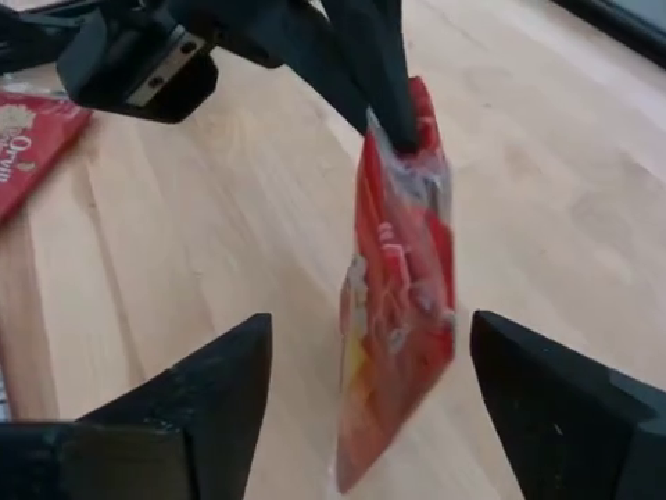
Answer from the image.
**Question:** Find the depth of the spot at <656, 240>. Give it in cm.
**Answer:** 29.5 cm

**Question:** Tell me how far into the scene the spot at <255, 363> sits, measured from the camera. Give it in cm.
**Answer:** 8.8 cm

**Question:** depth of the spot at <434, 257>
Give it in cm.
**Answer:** 11.6 cm

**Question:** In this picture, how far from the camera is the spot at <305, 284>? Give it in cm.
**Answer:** 28.1 cm

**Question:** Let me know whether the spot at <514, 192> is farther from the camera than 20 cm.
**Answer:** yes

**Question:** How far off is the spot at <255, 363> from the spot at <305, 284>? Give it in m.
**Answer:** 0.194 m

